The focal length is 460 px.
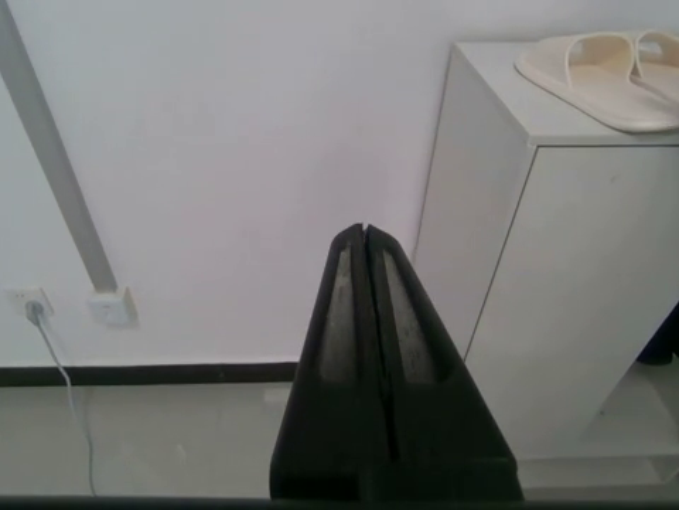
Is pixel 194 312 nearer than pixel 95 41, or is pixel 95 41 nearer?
pixel 95 41

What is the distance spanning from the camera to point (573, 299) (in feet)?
1.602

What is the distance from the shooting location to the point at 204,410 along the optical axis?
0.847 meters

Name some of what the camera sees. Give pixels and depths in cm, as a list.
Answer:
- cabinet (584, 284): 47.5 cm

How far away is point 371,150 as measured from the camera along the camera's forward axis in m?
0.617

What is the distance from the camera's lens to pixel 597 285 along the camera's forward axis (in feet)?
1.570

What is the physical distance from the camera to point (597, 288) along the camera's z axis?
0.480 metres

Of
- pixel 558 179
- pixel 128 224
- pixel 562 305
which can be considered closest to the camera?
pixel 558 179

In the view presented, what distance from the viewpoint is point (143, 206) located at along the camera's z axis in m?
0.633

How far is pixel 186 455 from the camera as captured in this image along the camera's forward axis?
2.610 feet

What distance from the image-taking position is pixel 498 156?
0.416m

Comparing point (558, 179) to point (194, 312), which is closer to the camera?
point (558, 179)

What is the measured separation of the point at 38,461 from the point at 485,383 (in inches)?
29.72

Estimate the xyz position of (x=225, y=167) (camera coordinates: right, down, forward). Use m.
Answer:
(-0.153, -0.116, 0.610)

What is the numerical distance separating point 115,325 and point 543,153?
2.298 feet

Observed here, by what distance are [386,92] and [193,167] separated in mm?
269

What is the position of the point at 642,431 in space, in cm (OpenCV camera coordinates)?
(51.0, 29.7, 77.6)

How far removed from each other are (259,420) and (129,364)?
0.261m
